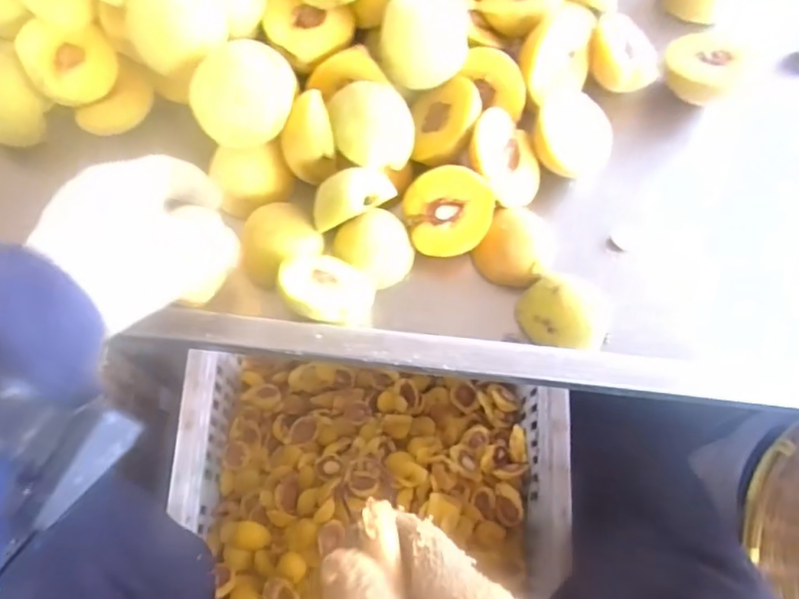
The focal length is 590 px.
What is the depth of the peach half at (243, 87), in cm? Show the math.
Endpoints: (188, 90), (298, 90)
True size: about 7.7 cm
Size in the image = 298 - 188 = 110 px
Depth = focal length * true size / size in the image = 590 * 7.7 / 110 = 41.3 cm
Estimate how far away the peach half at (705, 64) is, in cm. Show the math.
Endpoints: (662, 67), (747, 67)
True size: about 7.0 cm
Size in the image = 747 - 662 = 85 px
Depth = focal length * true size / size in the image = 590 * 7.0 / 85 = 48.6 cm
